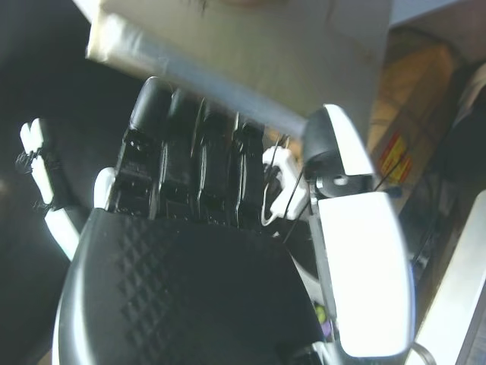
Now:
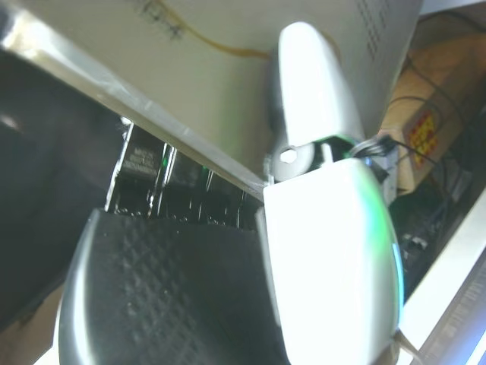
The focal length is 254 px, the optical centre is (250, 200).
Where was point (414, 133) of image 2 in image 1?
[385, 159]
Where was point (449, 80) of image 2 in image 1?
[413, 97]
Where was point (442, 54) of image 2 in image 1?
[402, 70]
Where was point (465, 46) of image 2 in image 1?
[425, 59]
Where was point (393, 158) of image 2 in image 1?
hidden
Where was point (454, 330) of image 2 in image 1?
out of view
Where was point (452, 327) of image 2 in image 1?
out of view
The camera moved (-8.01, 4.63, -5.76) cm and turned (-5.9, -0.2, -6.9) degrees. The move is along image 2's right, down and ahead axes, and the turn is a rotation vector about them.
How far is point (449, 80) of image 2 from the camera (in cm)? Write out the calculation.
Same point in image 1: (413, 97)
Lens distortion: too large to triangulate
Depth by eye ≈ 57.6 cm
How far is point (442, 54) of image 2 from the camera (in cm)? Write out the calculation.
Same point in image 1: (402, 70)
Lens distortion: too large to triangulate
Depth by eye ≈ 61.4 cm
